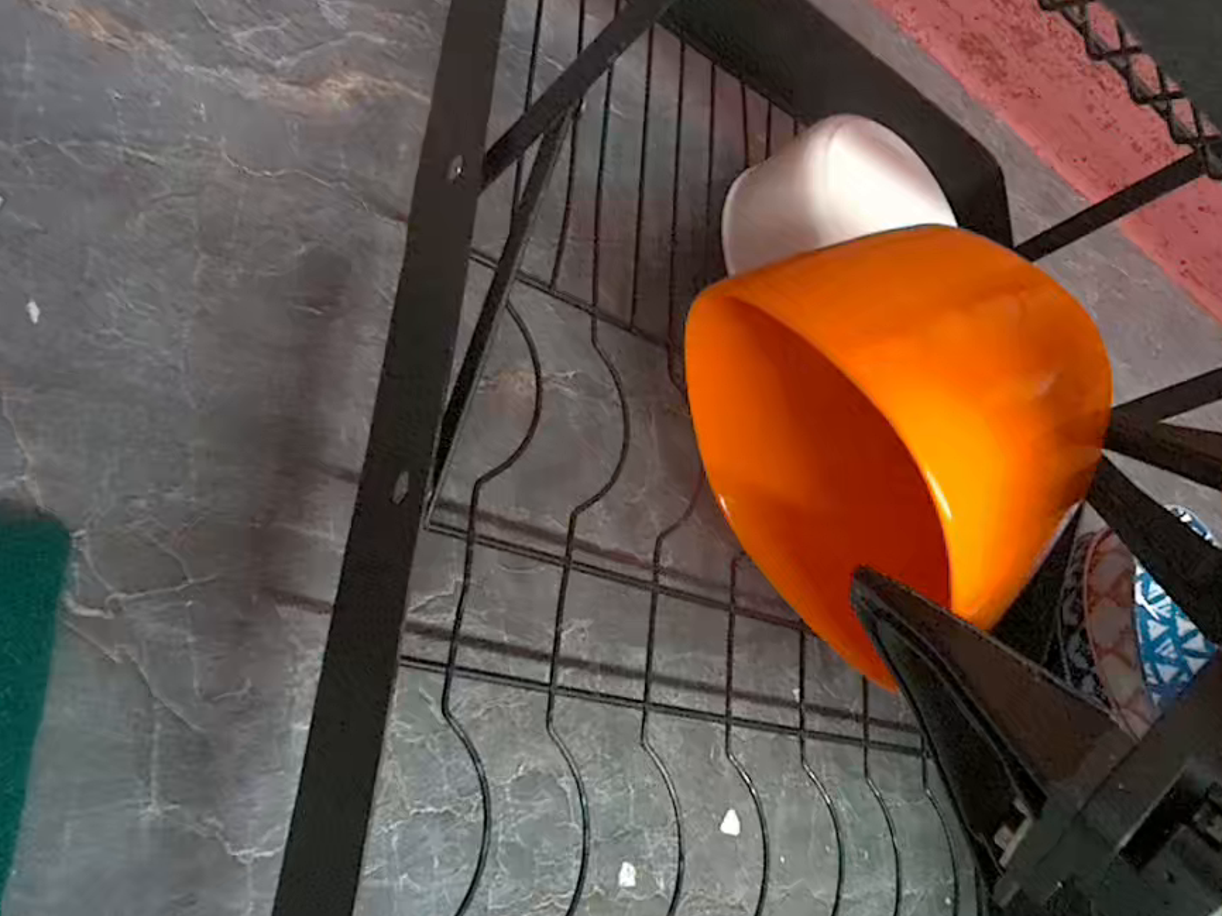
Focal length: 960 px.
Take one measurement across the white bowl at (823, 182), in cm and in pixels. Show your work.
Physical size ≈ 9.1 cm
Opposite edges: (722, 210), (926, 164)
Size in pixels = √((926 − 722)² + (210 − 164)²) = 209 px
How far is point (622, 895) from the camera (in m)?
0.31
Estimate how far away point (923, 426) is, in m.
0.21
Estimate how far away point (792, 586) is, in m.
0.31
